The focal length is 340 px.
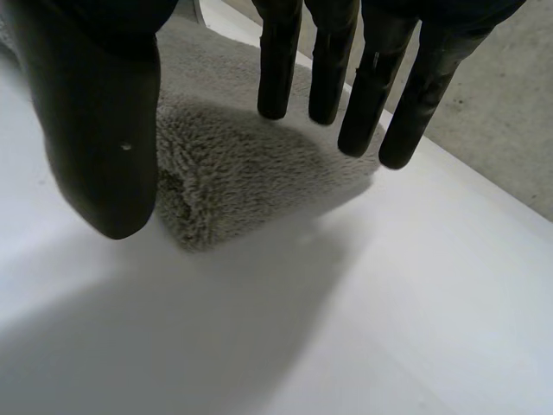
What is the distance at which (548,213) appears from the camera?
54.7 centimetres

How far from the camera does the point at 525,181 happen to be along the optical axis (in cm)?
55.2

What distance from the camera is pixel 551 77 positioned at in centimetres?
50.3

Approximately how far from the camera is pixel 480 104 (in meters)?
0.557

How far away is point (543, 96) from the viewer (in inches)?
20.20

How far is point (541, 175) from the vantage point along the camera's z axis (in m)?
0.539

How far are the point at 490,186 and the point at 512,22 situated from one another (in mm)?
249

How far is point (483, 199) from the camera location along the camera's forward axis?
479 millimetres

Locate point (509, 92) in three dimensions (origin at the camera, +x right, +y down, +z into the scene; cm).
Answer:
(37.3, -17.7, 53.3)

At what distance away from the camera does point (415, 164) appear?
460 millimetres

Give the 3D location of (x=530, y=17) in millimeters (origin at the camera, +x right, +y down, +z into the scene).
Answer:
(379, -275, 497)

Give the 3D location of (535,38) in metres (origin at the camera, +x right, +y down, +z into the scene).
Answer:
(0.388, -0.246, 0.500)

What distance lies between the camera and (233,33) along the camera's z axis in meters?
0.580

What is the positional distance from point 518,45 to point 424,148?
0.202 m
